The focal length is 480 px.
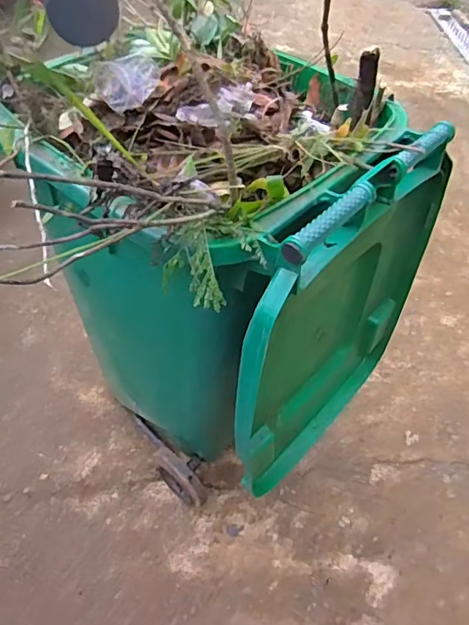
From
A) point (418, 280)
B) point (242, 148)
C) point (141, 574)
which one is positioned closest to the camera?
point (242, 148)

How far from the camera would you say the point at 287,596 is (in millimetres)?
1245

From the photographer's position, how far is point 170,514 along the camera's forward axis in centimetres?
133.7

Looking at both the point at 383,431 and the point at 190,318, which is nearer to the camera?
the point at 190,318

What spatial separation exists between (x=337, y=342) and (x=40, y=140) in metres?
0.713

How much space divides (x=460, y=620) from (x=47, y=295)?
1.646 m

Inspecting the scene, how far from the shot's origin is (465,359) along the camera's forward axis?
5.740 feet

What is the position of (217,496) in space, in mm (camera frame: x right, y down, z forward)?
(-49, 527, 1378)

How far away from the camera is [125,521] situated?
1.317 m

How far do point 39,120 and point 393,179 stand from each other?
547 mm

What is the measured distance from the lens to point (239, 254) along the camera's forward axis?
62.8 centimetres

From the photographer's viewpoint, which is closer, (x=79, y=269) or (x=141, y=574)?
(x=79, y=269)

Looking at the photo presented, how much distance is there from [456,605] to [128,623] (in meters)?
0.835

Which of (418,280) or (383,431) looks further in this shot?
(418,280)

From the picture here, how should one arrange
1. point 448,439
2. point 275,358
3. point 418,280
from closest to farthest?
point 275,358, point 448,439, point 418,280

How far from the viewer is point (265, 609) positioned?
4.033 feet

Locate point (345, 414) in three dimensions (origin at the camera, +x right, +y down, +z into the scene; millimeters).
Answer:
(364, 335, 1589)

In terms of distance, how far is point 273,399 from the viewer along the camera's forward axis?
0.934m

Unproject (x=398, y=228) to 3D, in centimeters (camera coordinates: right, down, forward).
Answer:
(32.7, -16.7, 96.7)

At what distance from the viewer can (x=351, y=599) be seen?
1243mm

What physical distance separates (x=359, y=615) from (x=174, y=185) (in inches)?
46.44

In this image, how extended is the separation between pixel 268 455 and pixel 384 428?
0.725 m

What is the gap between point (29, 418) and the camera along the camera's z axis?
4.927 ft
